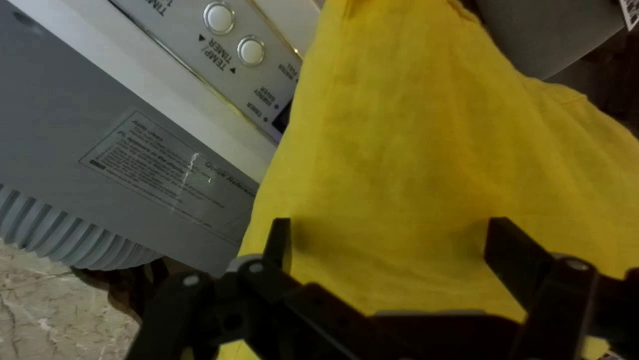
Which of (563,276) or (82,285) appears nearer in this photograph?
(563,276)

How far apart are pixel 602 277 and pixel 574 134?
0.307 ft

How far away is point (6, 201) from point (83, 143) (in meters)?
0.21

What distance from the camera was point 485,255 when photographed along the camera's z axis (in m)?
0.16

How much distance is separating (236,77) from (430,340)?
148 mm

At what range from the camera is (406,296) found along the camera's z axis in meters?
0.16

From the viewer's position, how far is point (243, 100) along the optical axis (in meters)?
0.19

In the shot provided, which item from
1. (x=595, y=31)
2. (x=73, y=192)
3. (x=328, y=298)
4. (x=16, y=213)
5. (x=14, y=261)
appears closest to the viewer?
(x=328, y=298)

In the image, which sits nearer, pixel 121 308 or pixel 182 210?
pixel 182 210

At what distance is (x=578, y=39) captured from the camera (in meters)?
0.85

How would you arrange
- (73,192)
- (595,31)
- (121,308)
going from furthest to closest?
(595,31)
(121,308)
(73,192)

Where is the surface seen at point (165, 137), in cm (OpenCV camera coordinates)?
(-9.0, -2.6, 21.2)

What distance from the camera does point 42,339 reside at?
547 mm

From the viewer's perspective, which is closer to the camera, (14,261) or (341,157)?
(341,157)

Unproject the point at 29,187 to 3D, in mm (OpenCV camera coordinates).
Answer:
(-179, 3, 225)

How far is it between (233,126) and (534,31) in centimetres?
87.0

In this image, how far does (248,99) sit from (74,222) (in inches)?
11.02

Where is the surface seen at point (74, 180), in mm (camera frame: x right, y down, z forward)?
(-152, -1, 227)

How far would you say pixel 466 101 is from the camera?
14.7 centimetres

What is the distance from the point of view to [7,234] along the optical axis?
371mm

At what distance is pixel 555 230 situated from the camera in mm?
164

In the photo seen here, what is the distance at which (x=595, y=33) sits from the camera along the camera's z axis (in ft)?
2.79

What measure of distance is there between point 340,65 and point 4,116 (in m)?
0.18
